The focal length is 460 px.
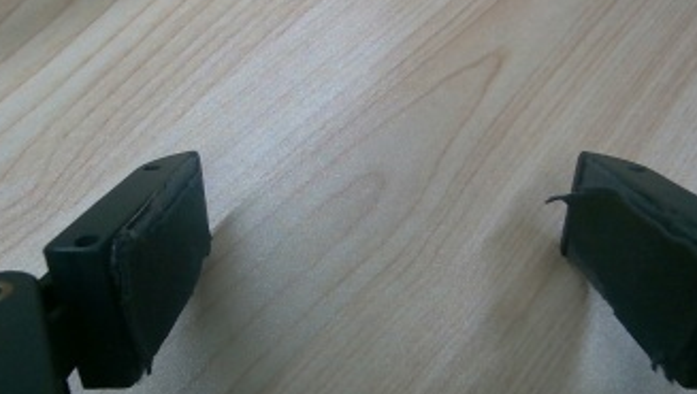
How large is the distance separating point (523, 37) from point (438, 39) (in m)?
0.024

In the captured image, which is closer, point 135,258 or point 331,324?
point 135,258

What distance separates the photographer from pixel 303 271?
100 millimetres

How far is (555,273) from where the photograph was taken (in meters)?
0.099

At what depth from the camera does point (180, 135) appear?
0.113m

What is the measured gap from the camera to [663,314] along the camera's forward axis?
0.200 feet

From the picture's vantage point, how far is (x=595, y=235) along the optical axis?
0.245 ft

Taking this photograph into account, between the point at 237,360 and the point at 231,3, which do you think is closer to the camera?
the point at 237,360

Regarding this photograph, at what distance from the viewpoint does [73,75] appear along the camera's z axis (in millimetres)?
121

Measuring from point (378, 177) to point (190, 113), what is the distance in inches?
1.96

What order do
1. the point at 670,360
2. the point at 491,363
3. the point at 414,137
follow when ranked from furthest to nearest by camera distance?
the point at 414,137 > the point at 491,363 > the point at 670,360

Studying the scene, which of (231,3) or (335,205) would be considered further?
(231,3)

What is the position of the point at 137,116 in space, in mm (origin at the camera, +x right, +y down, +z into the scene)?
(-53, -20, 116)

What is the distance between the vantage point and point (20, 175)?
0.358ft

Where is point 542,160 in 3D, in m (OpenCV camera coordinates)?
(0.046, -0.009, 0.110)

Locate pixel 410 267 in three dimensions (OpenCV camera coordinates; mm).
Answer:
(13, 15, 100)

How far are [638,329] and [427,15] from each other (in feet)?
0.315

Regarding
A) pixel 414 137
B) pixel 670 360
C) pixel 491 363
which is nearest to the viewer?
pixel 670 360

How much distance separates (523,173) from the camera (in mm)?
109

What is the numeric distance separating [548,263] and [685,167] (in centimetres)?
4.4

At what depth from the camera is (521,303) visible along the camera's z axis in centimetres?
9.7

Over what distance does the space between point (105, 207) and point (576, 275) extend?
92 mm

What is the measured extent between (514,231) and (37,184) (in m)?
0.111
